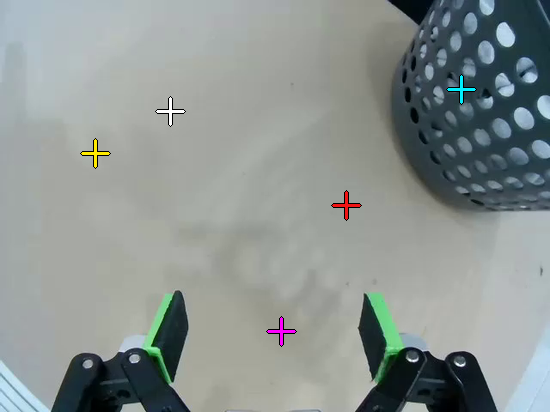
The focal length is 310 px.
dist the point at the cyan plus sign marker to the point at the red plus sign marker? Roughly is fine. Roughly 135 mm
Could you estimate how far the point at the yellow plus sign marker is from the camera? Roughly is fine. Roughly 230 mm
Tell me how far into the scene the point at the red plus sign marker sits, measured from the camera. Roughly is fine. Roughly 262 mm
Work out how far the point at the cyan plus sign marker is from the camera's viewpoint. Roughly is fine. Roughly 168 mm
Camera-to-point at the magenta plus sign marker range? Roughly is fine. Roughly 240 mm
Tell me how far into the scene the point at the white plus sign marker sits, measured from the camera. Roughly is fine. Roughly 246 mm
